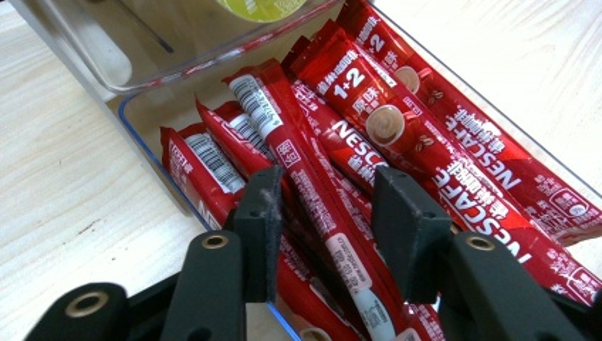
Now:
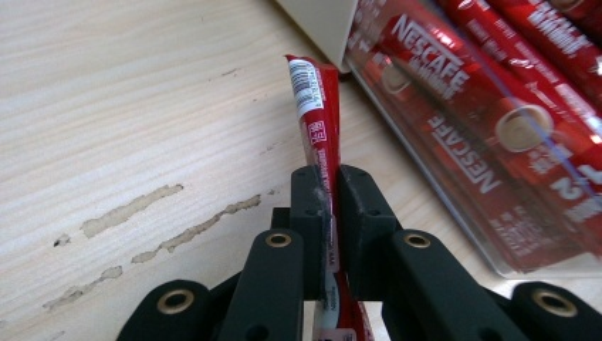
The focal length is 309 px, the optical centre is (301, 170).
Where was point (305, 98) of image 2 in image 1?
moved
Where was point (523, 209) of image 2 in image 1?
out of view
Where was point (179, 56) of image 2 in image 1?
[32, 218]
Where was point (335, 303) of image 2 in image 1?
moved
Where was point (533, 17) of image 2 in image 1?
[353, 162]
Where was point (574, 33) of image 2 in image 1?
hidden
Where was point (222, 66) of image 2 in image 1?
[79, 220]
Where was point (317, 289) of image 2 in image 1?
on the gripper
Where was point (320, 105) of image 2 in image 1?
moved
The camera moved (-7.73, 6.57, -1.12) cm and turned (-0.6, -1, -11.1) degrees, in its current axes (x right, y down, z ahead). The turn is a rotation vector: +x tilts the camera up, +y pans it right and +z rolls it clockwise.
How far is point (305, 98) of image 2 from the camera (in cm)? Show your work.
Match in image 1: it moved, so can't triangulate
Estimated depth ≈ 11.1 cm
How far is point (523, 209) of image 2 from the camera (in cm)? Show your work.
Match in image 1: out of view, so can't triangulate
Estimated depth ≈ 12.1 cm
